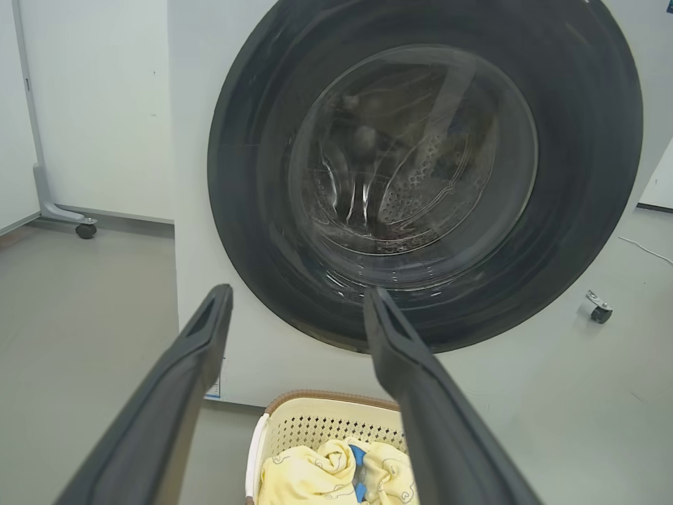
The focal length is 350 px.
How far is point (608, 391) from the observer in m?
0.867

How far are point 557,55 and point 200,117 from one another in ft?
1.212

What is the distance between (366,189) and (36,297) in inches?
33.10

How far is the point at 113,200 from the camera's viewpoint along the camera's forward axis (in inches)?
41.30

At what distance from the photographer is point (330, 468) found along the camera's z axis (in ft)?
1.583

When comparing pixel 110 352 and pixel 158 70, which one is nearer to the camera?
pixel 110 352

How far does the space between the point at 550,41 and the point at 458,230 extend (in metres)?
0.233

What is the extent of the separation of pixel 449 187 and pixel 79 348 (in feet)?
2.473

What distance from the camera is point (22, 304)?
727 millimetres

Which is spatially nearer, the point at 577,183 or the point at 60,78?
the point at 577,183

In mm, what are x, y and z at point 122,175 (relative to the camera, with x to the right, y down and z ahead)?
(-672, -241, 1012)

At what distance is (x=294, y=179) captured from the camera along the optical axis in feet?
1.404

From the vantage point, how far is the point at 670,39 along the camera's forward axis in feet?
1.206

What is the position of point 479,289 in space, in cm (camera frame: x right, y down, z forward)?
(18.3, 4.8, 47.2)

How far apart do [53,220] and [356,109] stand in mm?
1172

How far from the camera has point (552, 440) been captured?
70.3 cm

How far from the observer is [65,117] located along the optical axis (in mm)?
921

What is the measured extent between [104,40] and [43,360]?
32.46 inches

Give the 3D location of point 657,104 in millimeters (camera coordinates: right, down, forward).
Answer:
(351, -162, 396)

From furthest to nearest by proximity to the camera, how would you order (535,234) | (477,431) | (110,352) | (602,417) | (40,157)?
1. (40,157)
2. (602,417)
3. (110,352)
4. (535,234)
5. (477,431)

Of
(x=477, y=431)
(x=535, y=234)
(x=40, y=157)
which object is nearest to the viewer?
(x=477, y=431)

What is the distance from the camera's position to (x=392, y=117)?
1.388 feet

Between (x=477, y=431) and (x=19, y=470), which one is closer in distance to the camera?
(x=477, y=431)
